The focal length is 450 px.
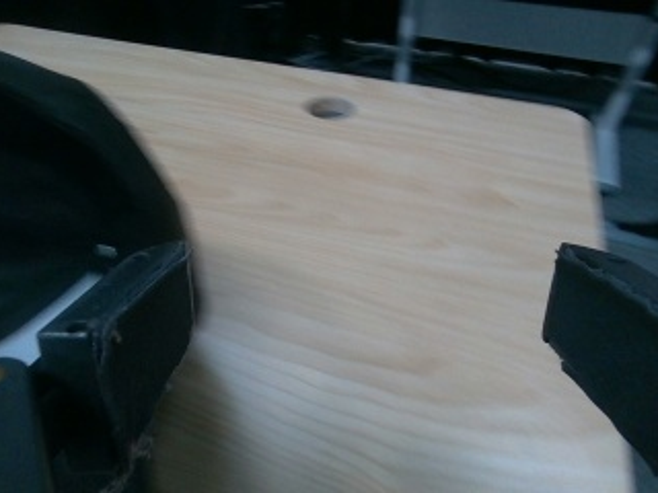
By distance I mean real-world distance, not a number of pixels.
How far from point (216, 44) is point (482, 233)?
1577mm

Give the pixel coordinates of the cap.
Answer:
(1, 206)

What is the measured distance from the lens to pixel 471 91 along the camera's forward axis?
1.828 m

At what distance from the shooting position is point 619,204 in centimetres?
129.2

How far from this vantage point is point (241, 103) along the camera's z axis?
1.556 feet

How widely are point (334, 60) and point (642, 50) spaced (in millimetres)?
1152

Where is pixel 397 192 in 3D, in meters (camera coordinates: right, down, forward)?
(0.056, -0.044, 0.362)

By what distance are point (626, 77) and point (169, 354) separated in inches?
69.86

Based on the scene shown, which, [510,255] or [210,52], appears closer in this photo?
[510,255]

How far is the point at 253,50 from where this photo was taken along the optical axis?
1793 millimetres

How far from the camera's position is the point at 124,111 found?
0.460 metres

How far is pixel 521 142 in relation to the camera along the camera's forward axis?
1.376 feet

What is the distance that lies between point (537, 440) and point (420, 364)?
66 mm

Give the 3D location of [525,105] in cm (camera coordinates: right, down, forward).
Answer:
(20.8, -14.9, 47.4)

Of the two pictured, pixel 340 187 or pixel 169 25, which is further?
pixel 169 25

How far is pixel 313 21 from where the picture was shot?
2.055 meters

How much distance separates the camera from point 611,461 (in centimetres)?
21.1

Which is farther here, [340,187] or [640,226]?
[640,226]
